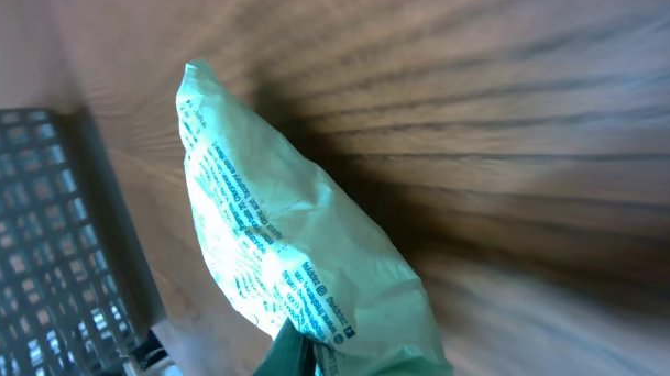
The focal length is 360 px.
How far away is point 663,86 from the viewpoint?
6.1 centimetres

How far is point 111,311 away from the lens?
0.480 m

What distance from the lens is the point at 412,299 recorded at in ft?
0.247

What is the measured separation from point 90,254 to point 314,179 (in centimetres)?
48.2

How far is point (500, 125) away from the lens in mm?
83

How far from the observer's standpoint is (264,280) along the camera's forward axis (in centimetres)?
8.3

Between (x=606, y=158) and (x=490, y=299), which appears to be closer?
(x=606, y=158)

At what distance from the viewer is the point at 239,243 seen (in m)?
0.088

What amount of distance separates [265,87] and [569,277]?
124 millimetres

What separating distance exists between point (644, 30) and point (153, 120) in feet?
0.950

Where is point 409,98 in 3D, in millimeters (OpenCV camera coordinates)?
(21, -25, 99)

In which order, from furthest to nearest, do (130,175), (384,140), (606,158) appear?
(130,175), (384,140), (606,158)

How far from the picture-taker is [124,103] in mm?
317

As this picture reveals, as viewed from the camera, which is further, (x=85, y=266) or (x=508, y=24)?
(x=85, y=266)

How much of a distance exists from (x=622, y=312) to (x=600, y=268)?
10 millimetres

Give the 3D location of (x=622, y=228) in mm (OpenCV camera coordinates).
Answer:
(58, 8, 72)

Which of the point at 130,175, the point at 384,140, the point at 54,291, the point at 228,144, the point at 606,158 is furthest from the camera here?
the point at 54,291

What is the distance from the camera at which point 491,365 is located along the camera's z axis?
0.107 m

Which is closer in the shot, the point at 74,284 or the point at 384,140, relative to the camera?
the point at 384,140

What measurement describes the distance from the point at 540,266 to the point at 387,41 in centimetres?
7.1

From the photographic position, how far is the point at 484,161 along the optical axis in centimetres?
8.9

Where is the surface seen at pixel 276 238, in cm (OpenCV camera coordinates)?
(-1.3, 1.1, 7.9)

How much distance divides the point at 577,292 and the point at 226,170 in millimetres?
88
